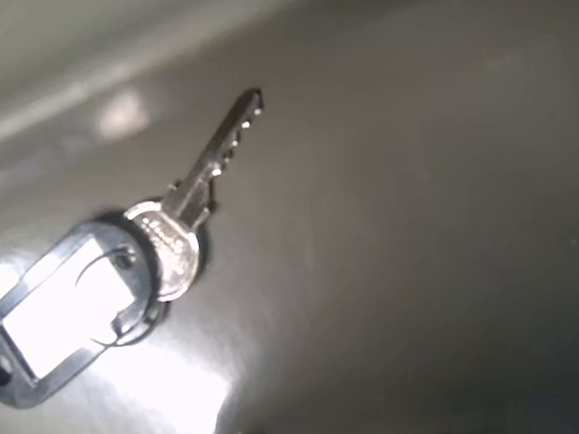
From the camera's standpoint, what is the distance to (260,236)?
0.101 meters

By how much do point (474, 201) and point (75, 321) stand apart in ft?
0.266

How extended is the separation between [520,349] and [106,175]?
0.085 meters

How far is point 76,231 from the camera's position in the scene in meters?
0.102

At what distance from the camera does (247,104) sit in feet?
0.318

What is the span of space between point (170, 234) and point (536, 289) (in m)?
0.068

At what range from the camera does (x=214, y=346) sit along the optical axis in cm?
10.3

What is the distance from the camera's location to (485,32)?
9.1cm

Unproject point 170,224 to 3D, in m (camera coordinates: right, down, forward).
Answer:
(-0.023, 0.002, 0.100)

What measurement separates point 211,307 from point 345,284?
27 mm

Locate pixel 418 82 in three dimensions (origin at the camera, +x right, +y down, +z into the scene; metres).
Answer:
(0.023, -0.022, 0.094)

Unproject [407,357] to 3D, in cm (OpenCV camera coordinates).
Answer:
(2.2, 2.5, 9.9)

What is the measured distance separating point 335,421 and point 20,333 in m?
0.067

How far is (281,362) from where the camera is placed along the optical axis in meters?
0.101

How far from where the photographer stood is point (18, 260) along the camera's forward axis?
0.107 metres

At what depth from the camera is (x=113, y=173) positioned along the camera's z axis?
10.2cm

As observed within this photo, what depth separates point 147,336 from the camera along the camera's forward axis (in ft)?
0.344

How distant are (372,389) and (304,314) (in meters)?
0.018
